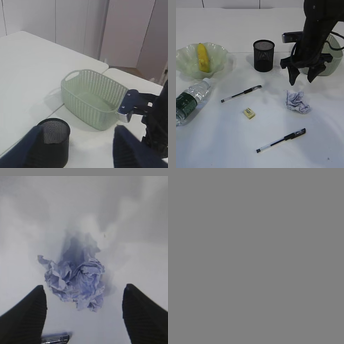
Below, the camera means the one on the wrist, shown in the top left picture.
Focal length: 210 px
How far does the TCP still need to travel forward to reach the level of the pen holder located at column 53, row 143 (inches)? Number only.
10.9
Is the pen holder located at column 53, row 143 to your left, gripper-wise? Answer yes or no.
Yes.
